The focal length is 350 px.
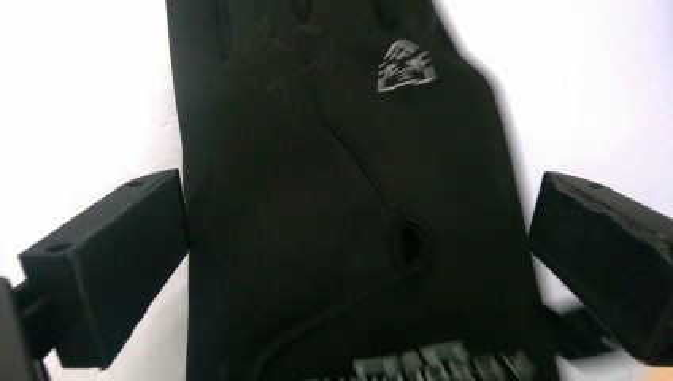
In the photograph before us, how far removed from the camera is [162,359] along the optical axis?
105mm

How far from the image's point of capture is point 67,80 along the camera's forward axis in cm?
14.2

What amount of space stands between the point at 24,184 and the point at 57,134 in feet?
0.073

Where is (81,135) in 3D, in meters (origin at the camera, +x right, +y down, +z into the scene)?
(-0.101, -0.022, 0.135)

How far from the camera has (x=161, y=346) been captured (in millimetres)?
105

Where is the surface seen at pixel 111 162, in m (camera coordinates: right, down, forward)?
(-0.086, -0.011, 0.131)

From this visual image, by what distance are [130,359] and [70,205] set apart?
2.37 inches

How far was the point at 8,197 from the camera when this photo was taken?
0.414ft

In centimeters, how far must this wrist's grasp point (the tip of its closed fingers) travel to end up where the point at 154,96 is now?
9.8

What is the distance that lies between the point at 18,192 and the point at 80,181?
0.022 meters

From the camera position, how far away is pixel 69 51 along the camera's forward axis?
0.146 metres

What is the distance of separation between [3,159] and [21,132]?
0.012 m

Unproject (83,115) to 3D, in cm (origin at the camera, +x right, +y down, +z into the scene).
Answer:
(-10.2, -3.0, 13.7)

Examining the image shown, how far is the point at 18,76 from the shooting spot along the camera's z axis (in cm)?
14.2

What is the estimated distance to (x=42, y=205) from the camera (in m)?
0.126

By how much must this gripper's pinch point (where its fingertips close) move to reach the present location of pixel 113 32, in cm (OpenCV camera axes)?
(-10.8, -7.1, 3.8)

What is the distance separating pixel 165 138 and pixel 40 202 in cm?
5.1

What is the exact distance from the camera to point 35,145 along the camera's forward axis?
133 millimetres

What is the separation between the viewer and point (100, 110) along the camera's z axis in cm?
13.8

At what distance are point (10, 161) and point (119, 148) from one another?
0.041 meters
